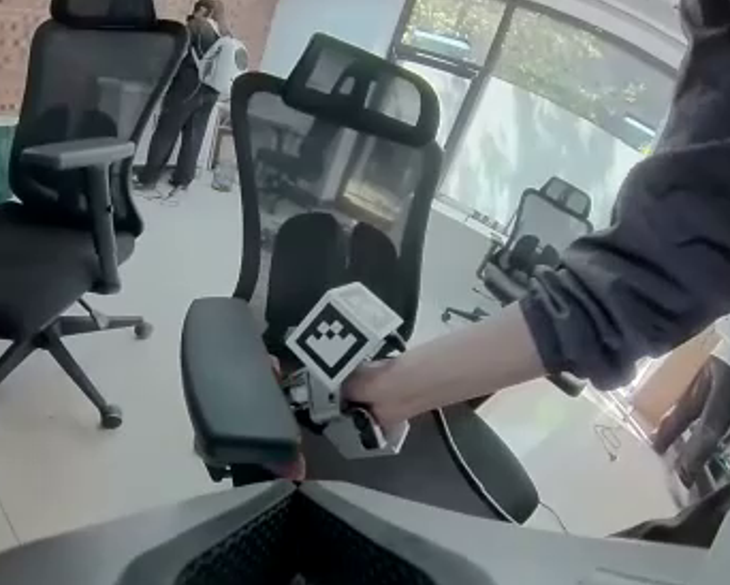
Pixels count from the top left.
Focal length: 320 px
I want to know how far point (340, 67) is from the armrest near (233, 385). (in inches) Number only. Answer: 24.9
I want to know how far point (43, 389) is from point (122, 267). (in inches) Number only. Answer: 30.8
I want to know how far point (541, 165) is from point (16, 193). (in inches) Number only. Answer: 141.2
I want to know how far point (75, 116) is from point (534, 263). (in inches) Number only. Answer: 95.8
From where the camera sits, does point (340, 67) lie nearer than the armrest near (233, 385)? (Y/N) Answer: N.
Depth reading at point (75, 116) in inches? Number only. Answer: 22.7
